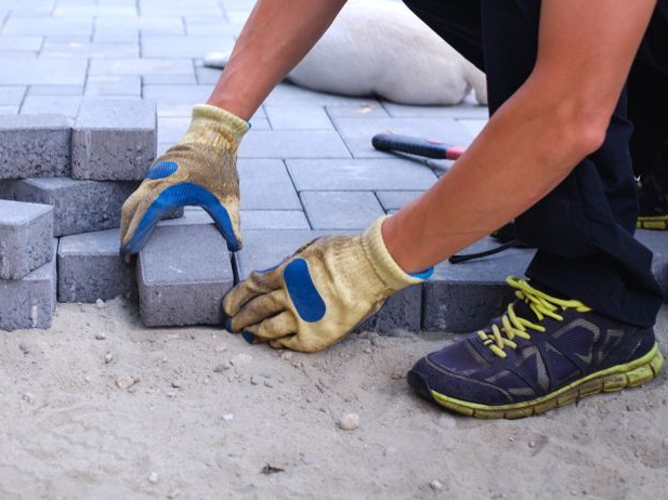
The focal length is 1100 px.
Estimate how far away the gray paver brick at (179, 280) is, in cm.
244.1
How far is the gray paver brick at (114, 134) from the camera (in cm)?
258.6
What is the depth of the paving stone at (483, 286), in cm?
247.9
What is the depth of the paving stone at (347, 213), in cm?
296.7
